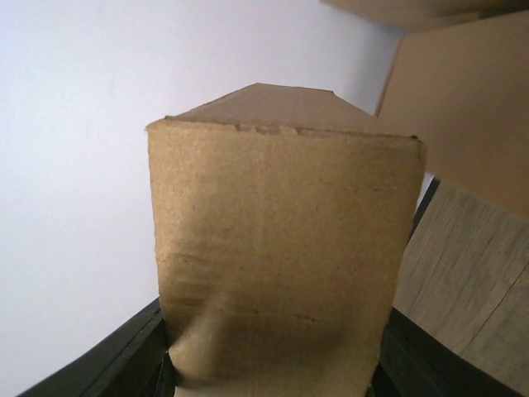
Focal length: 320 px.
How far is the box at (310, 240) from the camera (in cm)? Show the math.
Actual size ~ 5.2 cm
Opposite edges: (156, 239), (407, 241)
Size in the image = sqrt((407 - 156)**2 + (241 - 239)**2) = 251 px
Depth = focal length * actual size / size in the image = 320 * 5.2 / 251 = 6.6 cm
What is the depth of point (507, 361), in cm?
33.6
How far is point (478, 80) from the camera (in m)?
0.171
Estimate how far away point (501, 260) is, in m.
0.360
